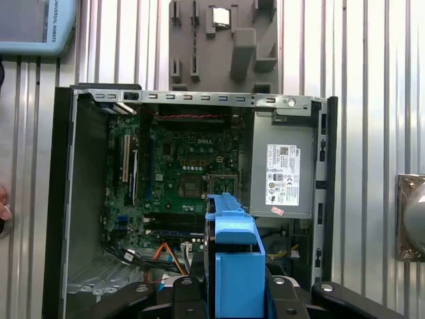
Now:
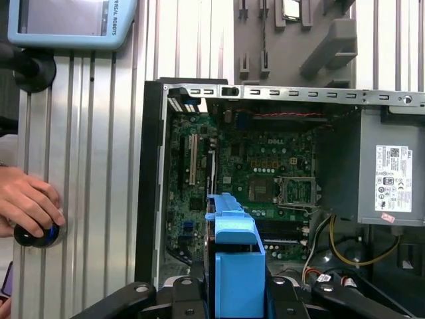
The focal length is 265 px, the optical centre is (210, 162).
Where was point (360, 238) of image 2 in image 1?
[284, 233]
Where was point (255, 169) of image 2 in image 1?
[185, 167]
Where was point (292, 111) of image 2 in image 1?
[190, 114]
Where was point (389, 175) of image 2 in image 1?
[279, 171]
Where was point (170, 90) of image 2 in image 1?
[81, 94]
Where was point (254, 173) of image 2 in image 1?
[184, 171]
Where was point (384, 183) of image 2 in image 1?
[274, 179]
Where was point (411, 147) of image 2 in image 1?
[299, 146]
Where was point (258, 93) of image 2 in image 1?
[156, 97]
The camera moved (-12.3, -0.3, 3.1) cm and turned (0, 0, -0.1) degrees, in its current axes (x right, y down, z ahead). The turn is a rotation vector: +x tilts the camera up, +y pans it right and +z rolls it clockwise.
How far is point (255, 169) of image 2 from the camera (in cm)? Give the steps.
Match in image 1: (185, 167)
Lens distortion: small
Without the rotation = (185, 167) rotated by (0, 0, 0.1) degrees = (185, 167)
Shift in x = 185 - 255 = -70 px
Pixels from centre = 185 - 210 = -25 px
Depth = (focal length · move right - pixels from centre · move ahead) / shift = (265 · (-12.3) - (-25) · 3.1) / (-70) = (-3259.5 - (-77.5)) / (-70) = -3182 / (-70) = 45.5 cm
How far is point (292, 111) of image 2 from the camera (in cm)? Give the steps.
Match in image 1: (190, 114)
Lens distortion: small
Without the rotation = (190, 114) rotated by (0, 0, 0.1) degrees = (190, 114)
Shift in x = 190 - 292 = -102 px
Pixels from centre = 190 - 210 = -20 px
Depth = (focal length · move right - pixels from centre · move ahead) / shift = (265 · (-12.3) - (-20) · 3.1) / (-102) = (-3259.5 - (-62)) / (-102) = -3197.5 / (-102) = 31.3 cm
